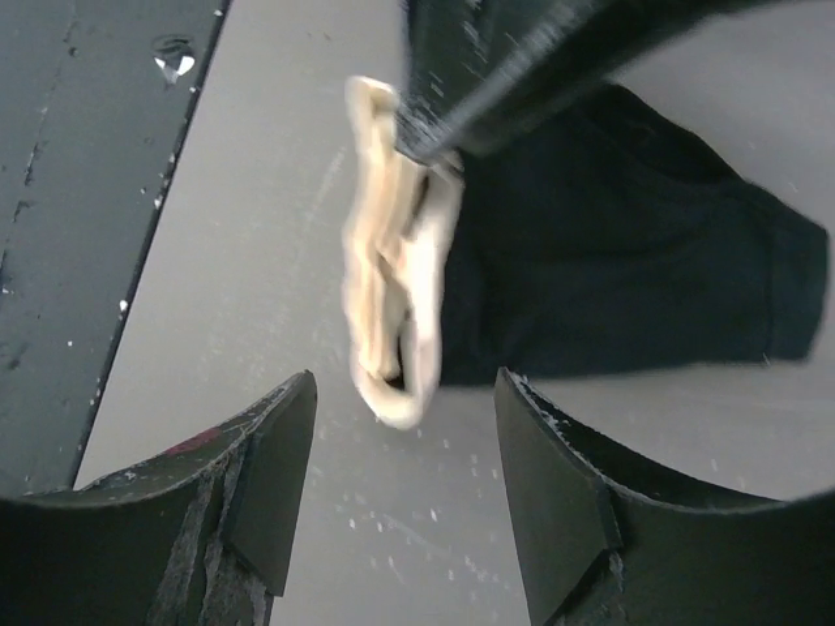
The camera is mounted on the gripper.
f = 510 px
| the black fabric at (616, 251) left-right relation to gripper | right |
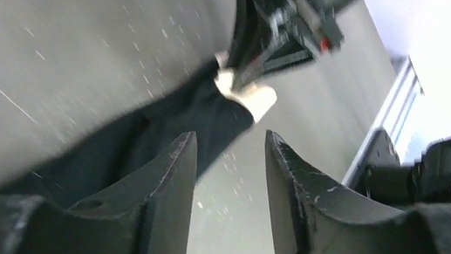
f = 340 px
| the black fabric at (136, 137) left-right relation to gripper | left |
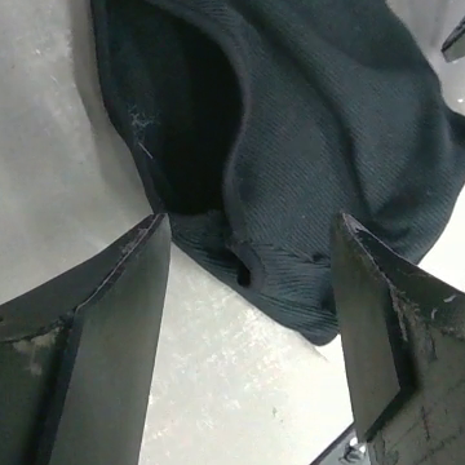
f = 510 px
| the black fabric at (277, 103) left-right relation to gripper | right |
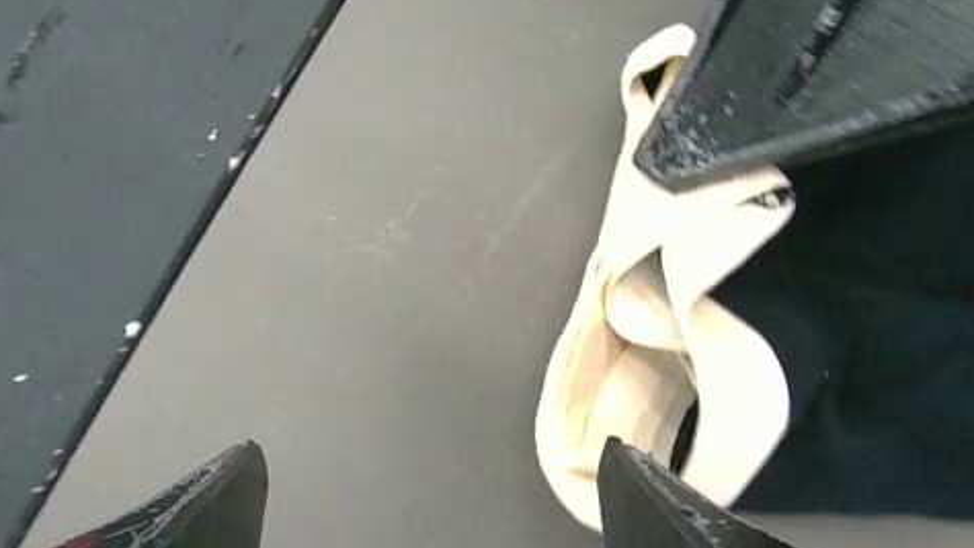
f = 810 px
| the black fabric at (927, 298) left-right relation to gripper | right |
